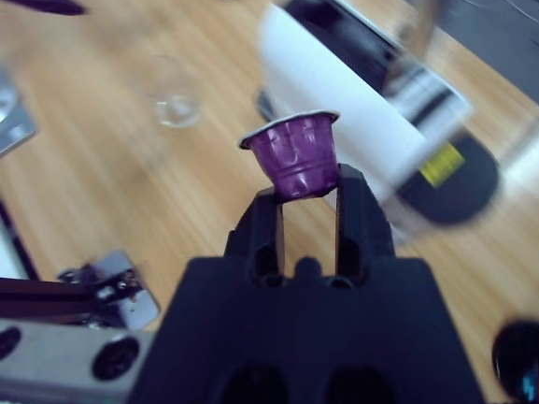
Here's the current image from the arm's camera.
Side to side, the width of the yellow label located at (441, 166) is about 0.023 meters.
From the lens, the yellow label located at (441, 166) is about 0.263 meters away.
